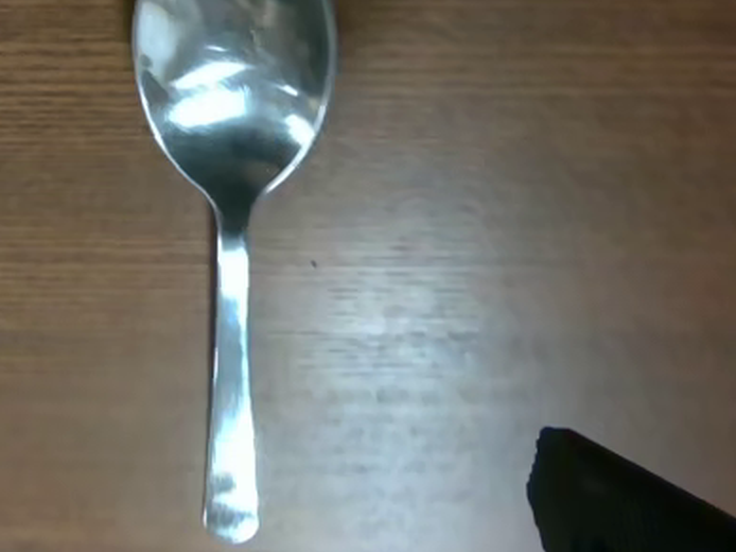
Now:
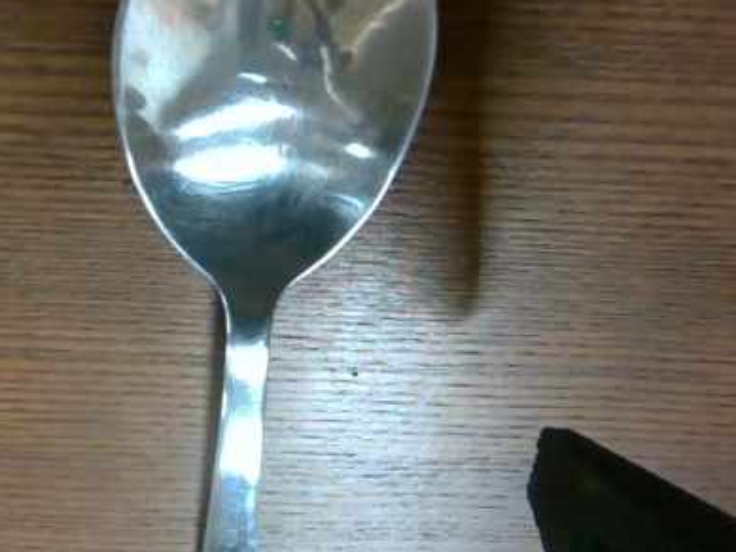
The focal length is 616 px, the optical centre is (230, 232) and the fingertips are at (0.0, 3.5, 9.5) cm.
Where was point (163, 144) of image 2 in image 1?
[166, 93]
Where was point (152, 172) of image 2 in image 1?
[160, 113]
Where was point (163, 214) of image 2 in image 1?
[168, 147]
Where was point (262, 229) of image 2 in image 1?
[235, 155]
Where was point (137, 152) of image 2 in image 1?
[149, 99]
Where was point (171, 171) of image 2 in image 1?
[173, 111]
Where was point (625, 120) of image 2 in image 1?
[487, 68]
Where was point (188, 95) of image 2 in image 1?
[181, 60]
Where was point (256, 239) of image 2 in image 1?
[234, 162]
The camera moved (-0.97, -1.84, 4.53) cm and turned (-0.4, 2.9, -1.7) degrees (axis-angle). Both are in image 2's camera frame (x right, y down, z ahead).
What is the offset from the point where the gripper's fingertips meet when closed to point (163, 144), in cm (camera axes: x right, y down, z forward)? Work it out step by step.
Match in image 1: (166, 93)
Lens distortion: small
With the camera's turn undone = (166, 93) rotated by (0.4, -2.9, 1.7) degrees = (138, 85)
Parallax in y = 85 − 144 = -59 px
Pixels from centre = 85 − 232 = -147 px
Depth = (focal length × move down − pixels from centre × move ahead) ÷ parallax = (616 × (-1.84) − (-147) × 4.53) ÷ (-59) = (-1133.44 − (-665.91)) ÷ (-59) = -467.53 ÷ (-59) = 7.9 cm
Right of the camera = (x − centre x) × depth ÷ focal length = (163 − 230) × 7.9 ÷ 616 = -0.9 cm
Down from the camera = (y − centre y) × depth ÷ focal length = (144 − 232) × 7.9 ÷ 616 = -1.1 cm
From the fingertips = (right, down, depth) − fingertips = (-0.9, -1.1, 7.9) − (0.0, 3.5, 9.5) = (-0.9, -4.6, -1.6) cm
Between the fingers? no
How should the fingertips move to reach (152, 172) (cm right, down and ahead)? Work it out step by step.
Match in image 1: (160, 113)
Lens distortion: small
With the camera's turn undone = (160, 113) rotated by (0.4, -2.9, 1.7) degrees = (132, 105)
Parallax in y = 105 − 172 = -67 px
Pixels from centre = 105 − 232 = -127 px
Depth = (focal length × move down − pixels from centre × move ahead) ÷ parallax = (616 × (-1.84) − (-127) × 4.53) ÷ (-67) = (-1133.44 − (-575.31)) ÷ (-67) = -558.13 ÷ (-67) = 8.3 cm
Right of the camera = (x − centre x) × depth ÷ focal length = (152 − 230) × 8.3 ÷ 616 = -1.1 cm
Down from the camera = (y − centre y) × depth ÷ focal length = (172 − 232) × 8.3 ÷ 616 = -0.8 cm
From the fingertips = (right, down, depth) − fingertips = (-1.1, -0.8, 8.3) − (0.0, 3.5, 9.5) = (-1.1, -4.3, -1.2) cm
Between the fingers? no
